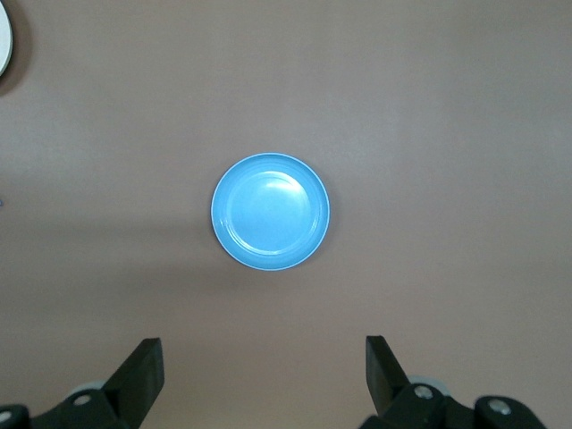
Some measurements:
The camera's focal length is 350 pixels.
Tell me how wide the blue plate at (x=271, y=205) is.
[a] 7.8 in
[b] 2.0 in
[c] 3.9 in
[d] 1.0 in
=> [a]
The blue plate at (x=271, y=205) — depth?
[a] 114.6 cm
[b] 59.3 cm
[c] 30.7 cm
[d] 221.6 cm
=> [b]
